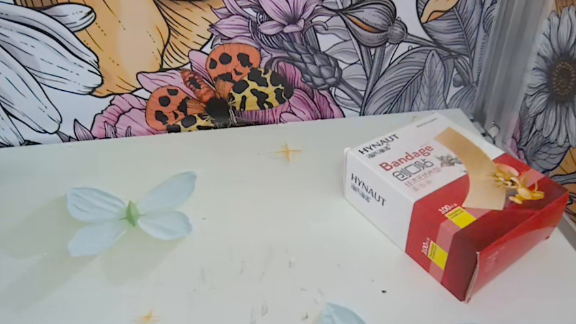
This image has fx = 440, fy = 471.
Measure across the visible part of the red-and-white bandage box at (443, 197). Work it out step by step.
True size ≈ 10.9 cm
Opposite edges: (400, 247), (491, 144)
Apparent size = √((491 − 400)² + (247 − 144)²) = 137 px
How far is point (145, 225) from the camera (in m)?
0.344
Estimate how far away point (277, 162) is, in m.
0.405
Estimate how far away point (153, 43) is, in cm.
42.3
